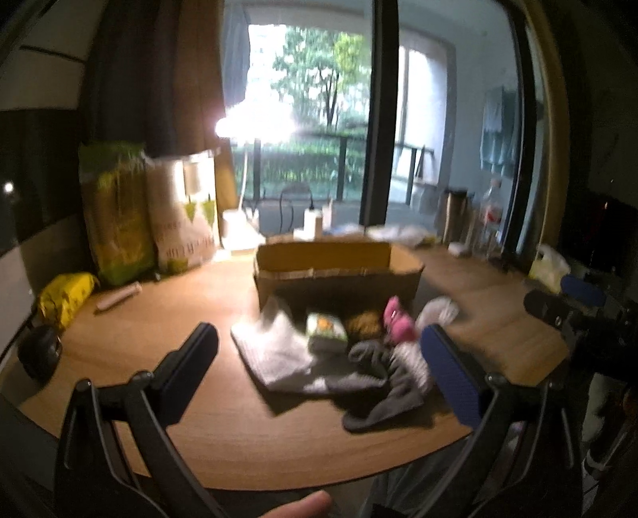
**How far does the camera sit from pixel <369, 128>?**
69.9cm

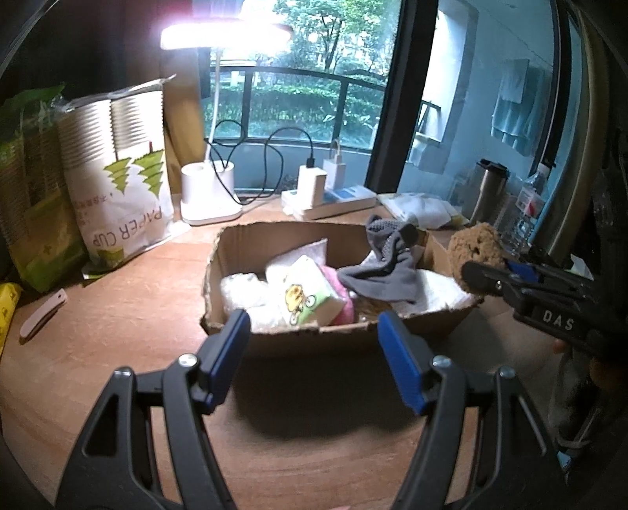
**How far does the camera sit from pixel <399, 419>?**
16.3cm

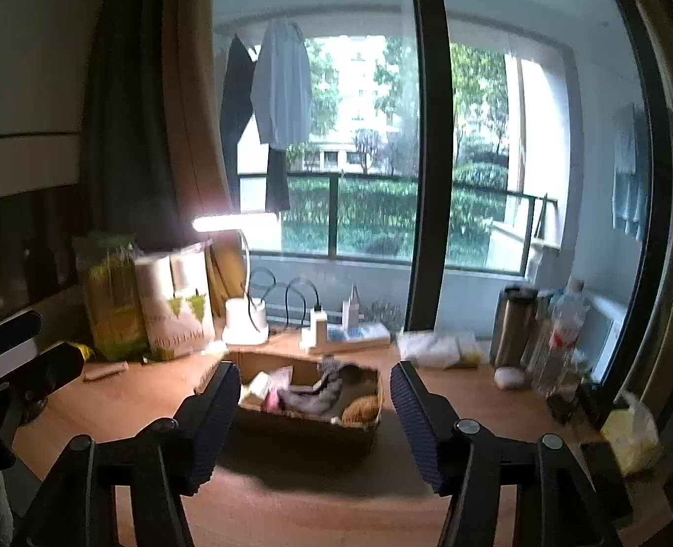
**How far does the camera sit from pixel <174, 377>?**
48.8cm

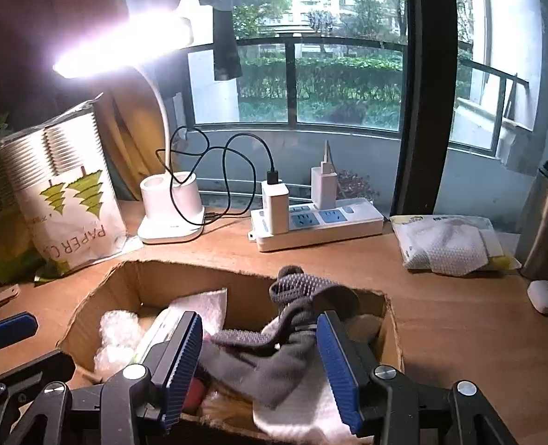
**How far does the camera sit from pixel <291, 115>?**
52.5cm

